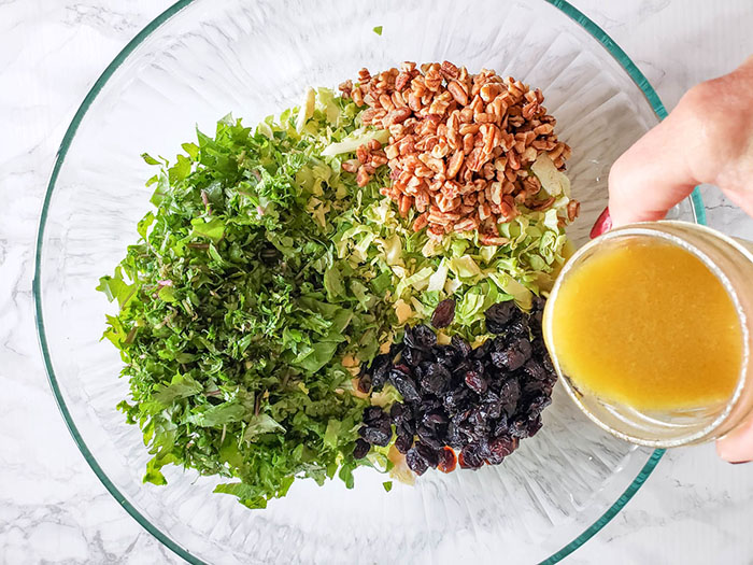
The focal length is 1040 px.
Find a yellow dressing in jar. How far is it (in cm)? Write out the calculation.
Pixel: (647, 327)
Endpoints: (558, 293), (741, 364)
Apparent size = √((741 − 558)² + (364 − 293)²) = 196 px
Actual size ≈ 6.5 cm
Depth = focal length × actual size / apparent size = 1040 × 6.5 / 196 = 34.5 cm
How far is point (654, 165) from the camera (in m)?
0.36
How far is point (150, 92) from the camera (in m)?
0.44
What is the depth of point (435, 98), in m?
0.41
